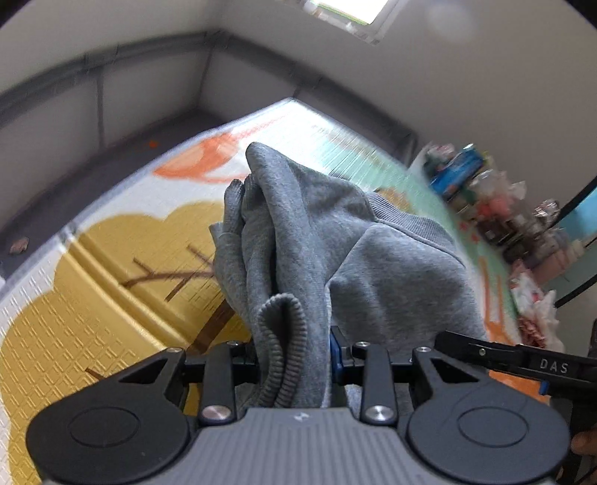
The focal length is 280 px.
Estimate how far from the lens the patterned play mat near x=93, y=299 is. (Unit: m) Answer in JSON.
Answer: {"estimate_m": 0.222}
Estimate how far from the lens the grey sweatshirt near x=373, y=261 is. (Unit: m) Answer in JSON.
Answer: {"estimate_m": 0.180}
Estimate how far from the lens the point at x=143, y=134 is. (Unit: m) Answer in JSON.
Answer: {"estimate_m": 1.298}
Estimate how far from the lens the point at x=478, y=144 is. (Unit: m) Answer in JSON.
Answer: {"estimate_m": 1.089}
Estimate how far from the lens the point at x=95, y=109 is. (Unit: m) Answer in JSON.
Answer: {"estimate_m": 0.872}
